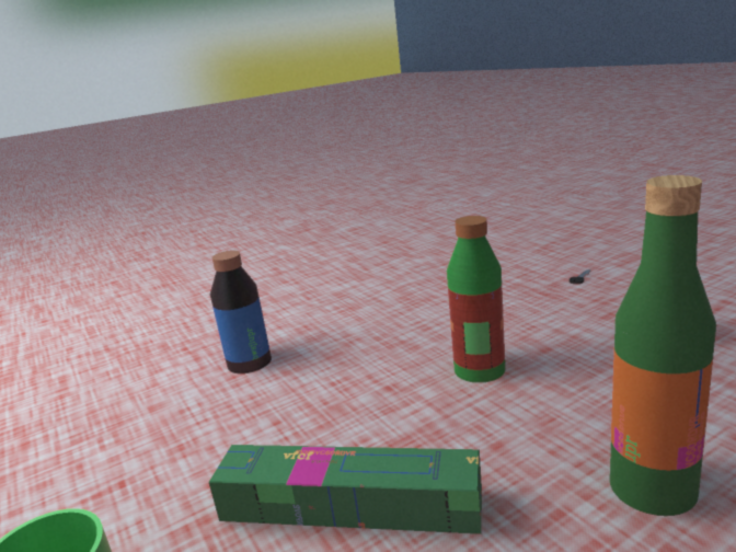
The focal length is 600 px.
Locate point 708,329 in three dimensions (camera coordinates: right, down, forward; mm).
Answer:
(210, 33, 369)

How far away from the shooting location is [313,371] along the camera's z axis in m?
0.660

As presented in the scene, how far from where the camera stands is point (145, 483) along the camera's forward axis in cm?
51.9

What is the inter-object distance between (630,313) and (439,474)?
17.1cm

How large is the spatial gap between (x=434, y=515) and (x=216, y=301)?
1.112 ft

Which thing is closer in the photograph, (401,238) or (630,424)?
(630,424)

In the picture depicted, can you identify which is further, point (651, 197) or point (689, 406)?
point (689, 406)

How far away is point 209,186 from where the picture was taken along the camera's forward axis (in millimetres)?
1680

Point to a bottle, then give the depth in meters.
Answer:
(239, 315), 0.649 meters

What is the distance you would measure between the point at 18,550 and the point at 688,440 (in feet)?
1.409

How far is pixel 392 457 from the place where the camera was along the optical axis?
450 millimetres

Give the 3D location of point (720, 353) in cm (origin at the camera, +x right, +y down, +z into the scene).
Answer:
(35.2, 7.7, 59.7)

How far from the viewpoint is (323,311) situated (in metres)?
0.806

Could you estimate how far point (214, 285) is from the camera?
65.1 cm

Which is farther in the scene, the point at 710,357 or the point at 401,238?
the point at 401,238

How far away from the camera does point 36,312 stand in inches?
36.66

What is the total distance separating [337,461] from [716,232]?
73.6 centimetres

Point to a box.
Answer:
(351, 487)

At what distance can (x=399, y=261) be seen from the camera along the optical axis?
95.0cm
